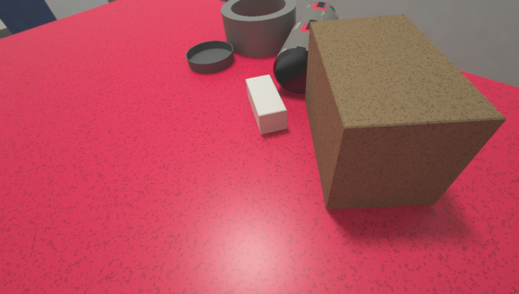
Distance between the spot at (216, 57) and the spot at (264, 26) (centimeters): 7.8
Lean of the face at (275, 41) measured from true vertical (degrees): 0
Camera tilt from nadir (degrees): 42
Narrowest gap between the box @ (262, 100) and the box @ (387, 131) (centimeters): 2.3
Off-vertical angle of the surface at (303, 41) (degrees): 86
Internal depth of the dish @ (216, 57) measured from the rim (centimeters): 1.1
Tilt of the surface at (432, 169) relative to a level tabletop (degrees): 90
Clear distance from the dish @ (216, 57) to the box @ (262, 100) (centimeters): 7.0
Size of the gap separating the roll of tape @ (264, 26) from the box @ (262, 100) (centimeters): 8.5
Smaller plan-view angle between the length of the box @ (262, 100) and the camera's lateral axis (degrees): 77
